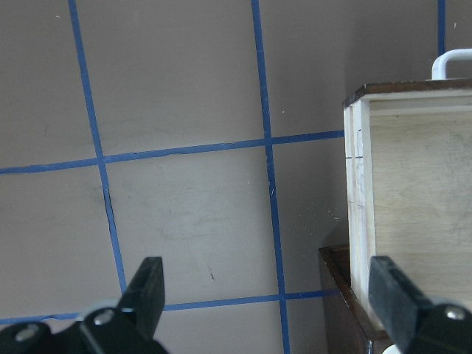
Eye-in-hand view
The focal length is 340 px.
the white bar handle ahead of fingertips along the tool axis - 203 millimeters.
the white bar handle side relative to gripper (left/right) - Right.
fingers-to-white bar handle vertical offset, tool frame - 117 millimeters up.
